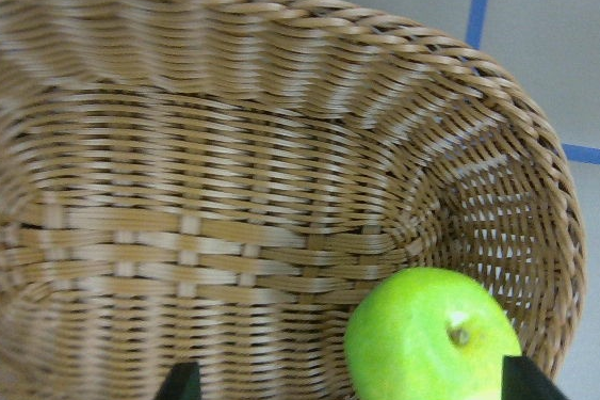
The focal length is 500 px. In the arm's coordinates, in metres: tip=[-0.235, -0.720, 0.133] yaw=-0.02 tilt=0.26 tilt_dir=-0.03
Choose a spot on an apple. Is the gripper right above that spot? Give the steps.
Apple: pixel (440, 324)
Going straight down, the gripper lands at: (281, 276)
Gap right in the image ≈ 0.065 m
Gap up in the image ≈ -0.015 m
Image right, in the arm's axes = (cos(yaw), sin(yaw)) = (cos(-0.02), sin(-0.02)) = (1.000, -0.020)
Image up, in the arm's axes = (-sin(yaw), cos(yaw)) = (0.020, 1.000)
Move = gap right · image right + gap up · image up = 0.065 · (1.000, -0.020) + (-0.015) · (0.020, 1.000) = (0.065, -0.016) m
Target = tip + move = (-0.235, -0.720) + (0.065, -0.016) = (-0.170, -0.736) m
Length of the move = √(0.065² + (-0.016)²) = 0.067 m
Lined up (within 0.02 m)? 0.067 ≥ 0.02, so no
